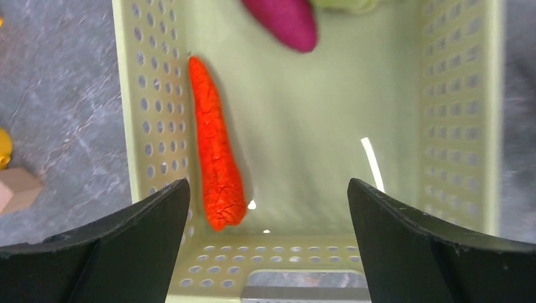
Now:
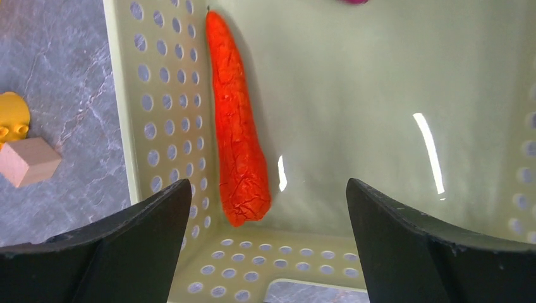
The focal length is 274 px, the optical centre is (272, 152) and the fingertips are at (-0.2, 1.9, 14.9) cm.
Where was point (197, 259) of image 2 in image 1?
[185, 262]
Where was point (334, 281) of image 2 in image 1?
[302, 266]
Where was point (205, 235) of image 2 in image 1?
[190, 242]
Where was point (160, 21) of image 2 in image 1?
[156, 64]
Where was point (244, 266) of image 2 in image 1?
[226, 263]
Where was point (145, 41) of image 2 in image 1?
[145, 80]
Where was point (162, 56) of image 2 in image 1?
[157, 91]
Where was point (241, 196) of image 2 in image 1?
[222, 202]
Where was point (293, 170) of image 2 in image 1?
[263, 182]
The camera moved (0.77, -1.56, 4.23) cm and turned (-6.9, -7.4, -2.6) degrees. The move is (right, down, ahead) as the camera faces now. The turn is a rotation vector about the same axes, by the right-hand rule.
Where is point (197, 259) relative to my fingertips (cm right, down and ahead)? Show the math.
Same point in image 1: (185, 262)
Lens distortion: small
With the camera's turn undone = (185, 262) rotated by (6.9, 7.4, 2.6) degrees = (221, 220)
Shift in y = 220 - 259 = -39 px
Pixels from centre = 220 - 152 = 68 px
Depth = (focal length * move down - pixels from centre * move ahead) / shift = (274 * (-1.56) - 68 * 4.23) / (-39) = (-427.44 - 287.64) / (-39) = -715.08 / (-39) = 18.3 cm
Right of the camera = (x - centre x) * depth / focal length = (197 - 272) * 18.3 / 274 = -5.0 cm
Down from the camera = (y - centre y) * depth / focal length = (259 - 152) * 18.3 / 274 = 7.1 cm
From the fingertips = (right, down, depth) - fingertips = (-5.0, 7.1, 18.3) - (-0.2, 1.9, 14.9) = (-4.8, 5.2, 3.4) cm
Would closing now pinch that exact spot? no
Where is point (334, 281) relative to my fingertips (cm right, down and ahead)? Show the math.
Same point in image 1: (302, 266)
Lens distortion: small
With the camera's turn undone = (302, 266) rotated by (6.9, 7.4, 2.6) degrees = (332, 233)
Shift in y = 233 - 281 = -48 px
Pixels from centre = 233 - 152 = 81 px
Depth = (focal length * move down - pixels from centre * move ahead) / shift = (274 * (-1.56) - 81 * 4.23) / (-48) = (-427.44 - 342.63) / (-48) = -770.07 / (-48) = 16.0 cm
Right of the camera = (x - centre x) * depth / focal length = (334 - 272) * 16.0 / 274 = 3.6 cm
Down from the camera = (y - centre y) * depth / focal length = (281 - 152) * 16.0 / 274 = 7.5 cm
From the fingertips = (right, down, depth) - fingertips = (3.6, 7.5, 16.0) - (-0.2, 1.9, 14.9) = (3.8, 5.6, 1.1) cm
Would closing now pinch that exact spot? no
